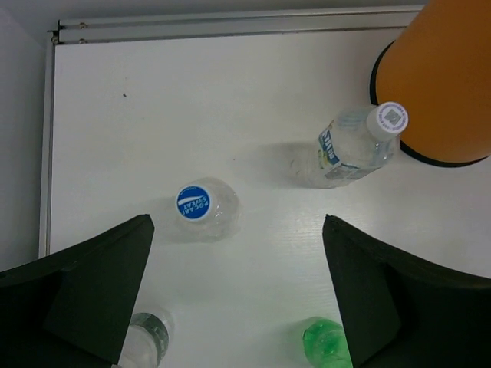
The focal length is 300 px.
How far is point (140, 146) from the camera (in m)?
0.441
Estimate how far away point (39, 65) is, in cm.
53.2
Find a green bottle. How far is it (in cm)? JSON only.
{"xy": [326, 350], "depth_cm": 31.8}
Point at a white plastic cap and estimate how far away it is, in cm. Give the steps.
Position in the image: (387, 120)
Edges: (373, 135), (401, 106)
Span in the image = √((401 − 373)² + (135 − 106)²) = 40 px
Real span ≈ 3.4 cm
Distance = focal length × real span ÷ span in the image = 300 × 3.4 ÷ 40 = 25.5 cm
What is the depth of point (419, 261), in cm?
8.7
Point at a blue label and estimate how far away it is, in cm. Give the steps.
Position in the image: (193, 198)
Edges: (176, 203), (209, 203)
Span in the image = 209 − 176 = 33 px
Real span ≈ 2.4 cm
Distance = focal length × real span ÷ span in the image = 300 × 2.4 ÷ 33 = 21.8 cm
